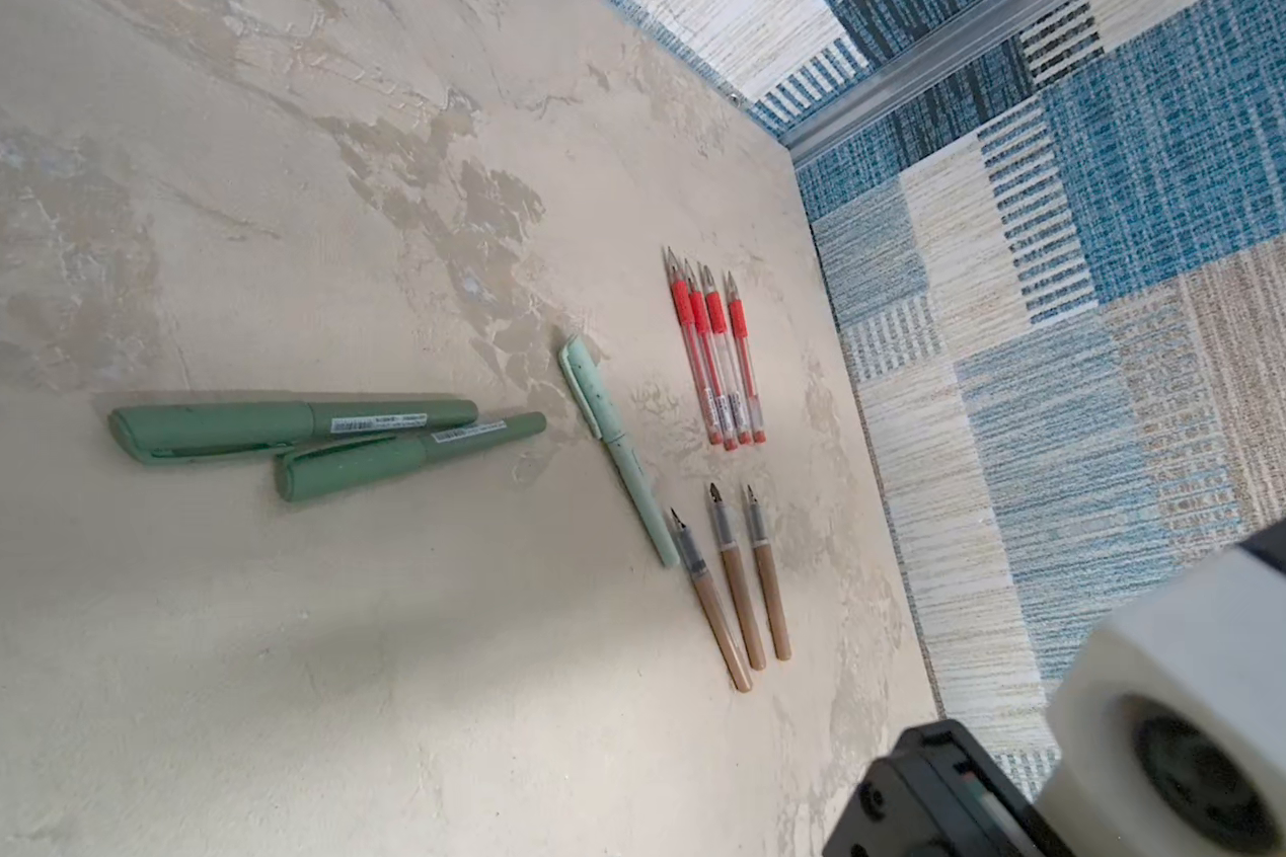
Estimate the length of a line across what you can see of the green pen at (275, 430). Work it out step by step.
True size ≈ 12.9 cm
Edges: (114, 436), (468, 423)
Size in pixels = √((468 − 114)² + (436 − 423)²) = 354 px
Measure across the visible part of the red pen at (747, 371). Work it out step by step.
True size ≈ 14.0 cm
Edges: (728, 273), (762, 442)
Size in pixels = √((762 − 728)² + (442 − 273)²) = 172 px
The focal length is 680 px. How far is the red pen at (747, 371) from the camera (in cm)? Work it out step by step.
Distance = focal length × true size ÷ size in pixels = 680 × 14.0 ÷ 172 = 55.3 cm
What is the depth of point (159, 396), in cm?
21.9
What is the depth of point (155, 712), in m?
0.200
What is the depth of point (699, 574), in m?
0.433
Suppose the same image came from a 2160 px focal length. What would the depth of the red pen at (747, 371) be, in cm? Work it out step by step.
Distance = focal length × true size ÷ size in pixels = 2160 × 14.0 ÷ 172 = 175.8 cm
